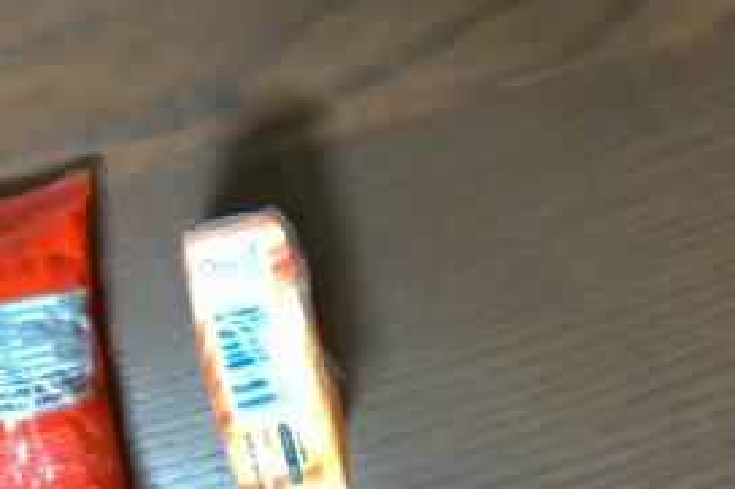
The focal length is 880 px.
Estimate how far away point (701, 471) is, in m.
0.256
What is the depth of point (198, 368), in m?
0.261
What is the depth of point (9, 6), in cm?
26.2
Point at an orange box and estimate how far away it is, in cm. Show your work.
Position in the image: (260, 349)
Endpoints: (210, 384), (322, 356)
Size in the image = √((322 − 210)² + (384 − 356)²) = 115 px
Actual size ≈ 2.8 cm
Distance = focal length × actual size ÷ size in the image = 880 × 2.8 ÷ 115 = 21.4 cm
